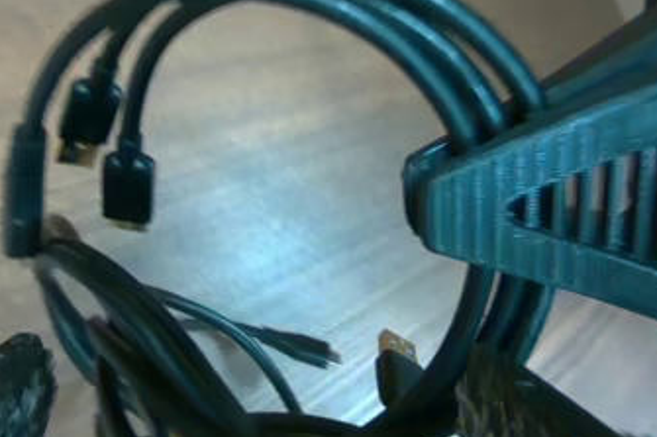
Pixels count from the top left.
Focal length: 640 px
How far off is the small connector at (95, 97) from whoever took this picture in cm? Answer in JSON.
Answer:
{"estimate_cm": 17.1}
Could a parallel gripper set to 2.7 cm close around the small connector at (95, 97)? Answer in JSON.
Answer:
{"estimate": true}
